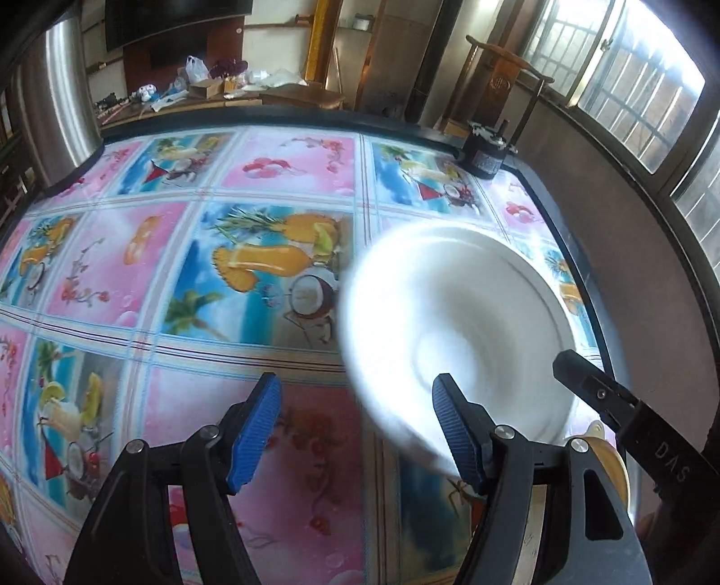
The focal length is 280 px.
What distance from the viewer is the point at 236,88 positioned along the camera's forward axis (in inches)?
49.26

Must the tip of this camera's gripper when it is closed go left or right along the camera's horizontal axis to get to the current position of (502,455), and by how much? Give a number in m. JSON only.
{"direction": "right", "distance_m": 0.042}

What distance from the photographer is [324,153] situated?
26.8 cm

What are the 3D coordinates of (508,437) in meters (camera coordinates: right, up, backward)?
(0.047, -0.041, -0.069)

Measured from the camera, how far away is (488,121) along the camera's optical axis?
3.312 ft

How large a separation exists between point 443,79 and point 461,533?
1.79 m

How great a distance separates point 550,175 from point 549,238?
1.04m

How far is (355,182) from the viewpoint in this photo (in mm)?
248

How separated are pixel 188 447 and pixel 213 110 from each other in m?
0.44

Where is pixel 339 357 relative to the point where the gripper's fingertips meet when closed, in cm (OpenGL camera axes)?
(-1.0, 0.4, -3.0)

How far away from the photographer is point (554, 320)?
0.15 metres

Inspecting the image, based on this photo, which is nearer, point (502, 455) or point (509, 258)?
point (502, 455)

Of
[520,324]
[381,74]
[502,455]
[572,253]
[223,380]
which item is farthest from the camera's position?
[381,74]

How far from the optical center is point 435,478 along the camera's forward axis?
134mm

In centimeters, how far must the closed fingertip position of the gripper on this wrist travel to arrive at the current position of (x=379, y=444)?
4.4

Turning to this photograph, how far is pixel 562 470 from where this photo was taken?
5.4 centimetres

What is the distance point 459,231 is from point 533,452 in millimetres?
144

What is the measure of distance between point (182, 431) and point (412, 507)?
13.5 centimetres

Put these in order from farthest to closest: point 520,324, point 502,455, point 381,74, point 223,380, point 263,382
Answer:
point 381,74 → point 520,324 → point 223,380 → point 263,382 → point 502,455

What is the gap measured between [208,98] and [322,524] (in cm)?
195.2

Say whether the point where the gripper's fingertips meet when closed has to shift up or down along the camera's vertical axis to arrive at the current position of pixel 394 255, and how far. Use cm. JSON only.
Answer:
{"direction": "up", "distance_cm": 6.4}

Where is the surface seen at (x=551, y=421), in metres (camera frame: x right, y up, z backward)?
(0.113, -0.067, -0.122)

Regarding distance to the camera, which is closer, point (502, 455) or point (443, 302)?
point (502, 455)

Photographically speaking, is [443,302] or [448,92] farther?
[448,92]

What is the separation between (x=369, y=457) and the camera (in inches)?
5.30

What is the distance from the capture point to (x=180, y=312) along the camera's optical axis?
0.15 m

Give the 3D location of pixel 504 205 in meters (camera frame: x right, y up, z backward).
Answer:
(0.178, 0.121, -0.288)
